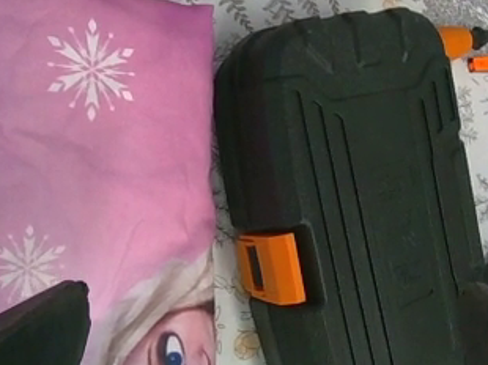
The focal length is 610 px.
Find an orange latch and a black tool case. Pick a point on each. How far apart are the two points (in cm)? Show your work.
Orange latch: pixel (269, 258), depth ≈ 31.5 cm
Black tool case: pixel (342, 156), depth ≈ 31.9 cm
Gap in the image plane ≈ 6.5 cm
Depth gap = 31.9 − 31.5 = 0.4 cm
Total distance = √(gap in the image plane² + depth gap²) = √(6.5² + 0.4²) = 6.5 cm
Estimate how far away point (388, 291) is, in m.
0.334
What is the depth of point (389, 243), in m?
0.336
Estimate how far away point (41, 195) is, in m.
0.266
